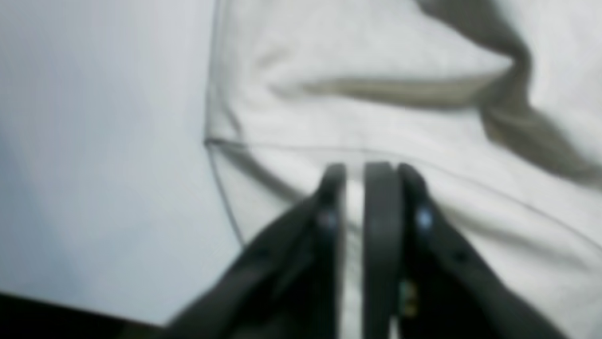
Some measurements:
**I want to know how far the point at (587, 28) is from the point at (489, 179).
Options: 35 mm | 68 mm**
68 mm

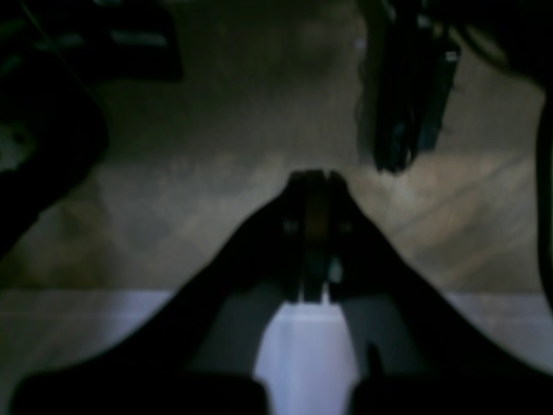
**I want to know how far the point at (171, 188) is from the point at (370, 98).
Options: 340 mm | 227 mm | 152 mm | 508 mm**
508 mm

